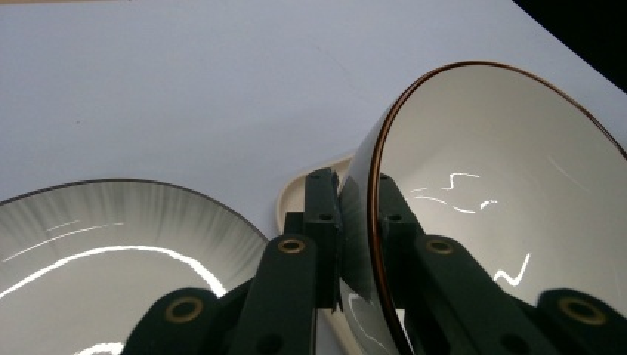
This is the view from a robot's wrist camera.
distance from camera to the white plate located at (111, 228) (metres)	0.17
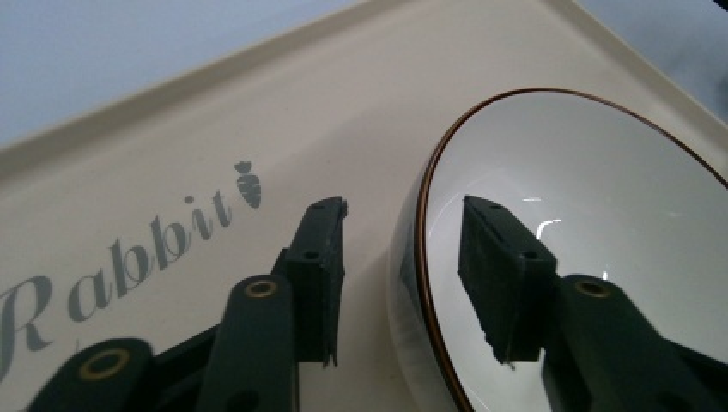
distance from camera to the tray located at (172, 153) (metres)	0.14
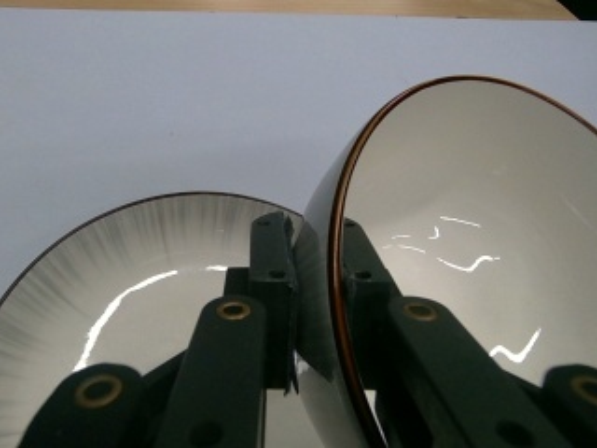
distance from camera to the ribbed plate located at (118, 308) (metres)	0.18
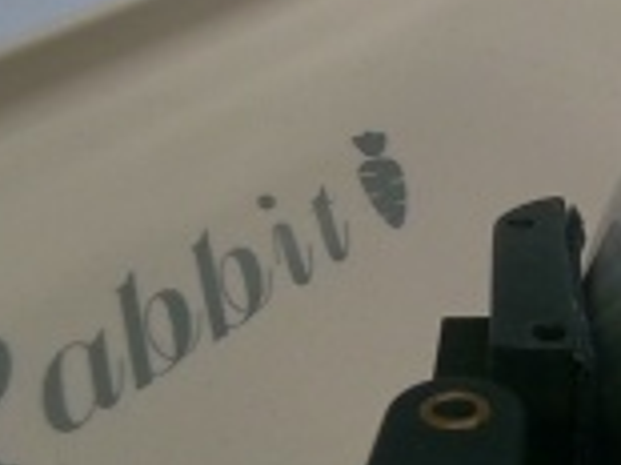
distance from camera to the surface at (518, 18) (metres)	0.18
